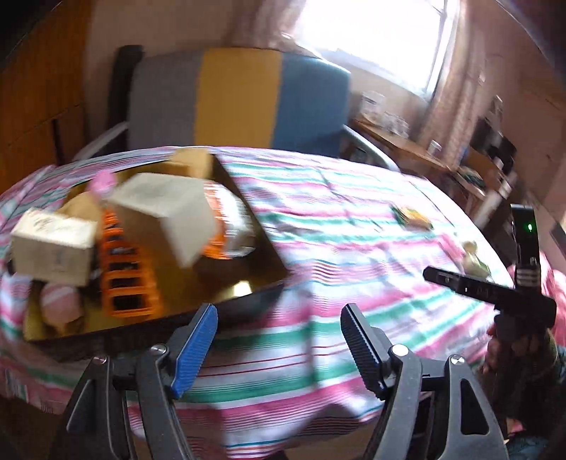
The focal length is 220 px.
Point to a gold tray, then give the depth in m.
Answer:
(247, 295), 0.159 m

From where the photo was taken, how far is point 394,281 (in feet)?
0.87

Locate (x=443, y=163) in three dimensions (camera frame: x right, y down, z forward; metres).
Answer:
(1.070, -0.541, 1.028)

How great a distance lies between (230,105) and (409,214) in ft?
2.91

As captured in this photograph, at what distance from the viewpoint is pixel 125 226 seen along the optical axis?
0.508 ft

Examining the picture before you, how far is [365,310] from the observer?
0.23 meters

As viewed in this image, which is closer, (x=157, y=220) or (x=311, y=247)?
(x=157, y=220)

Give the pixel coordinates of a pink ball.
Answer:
(59, 301)

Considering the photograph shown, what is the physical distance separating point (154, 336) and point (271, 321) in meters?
0.11

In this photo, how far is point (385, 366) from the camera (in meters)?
0.06

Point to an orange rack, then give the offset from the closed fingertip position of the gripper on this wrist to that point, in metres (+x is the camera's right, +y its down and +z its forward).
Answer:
(123, 272), offset (-0.142, -0.011, 0.032)

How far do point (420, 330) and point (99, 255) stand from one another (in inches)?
14.47

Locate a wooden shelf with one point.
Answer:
[406,141]

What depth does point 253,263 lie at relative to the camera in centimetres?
25.2

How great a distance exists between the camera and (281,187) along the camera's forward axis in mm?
396

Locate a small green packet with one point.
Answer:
(412, 216)

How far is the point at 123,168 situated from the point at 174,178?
35.9 cm

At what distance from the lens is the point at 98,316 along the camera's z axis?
162 mm

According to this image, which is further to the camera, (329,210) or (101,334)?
(329,210)

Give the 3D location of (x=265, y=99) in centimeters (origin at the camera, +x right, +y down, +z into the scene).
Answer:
(-6.1, -68.7, 84.3)

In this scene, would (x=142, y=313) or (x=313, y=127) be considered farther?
(x=313, y=127)

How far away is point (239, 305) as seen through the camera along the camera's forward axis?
165mm
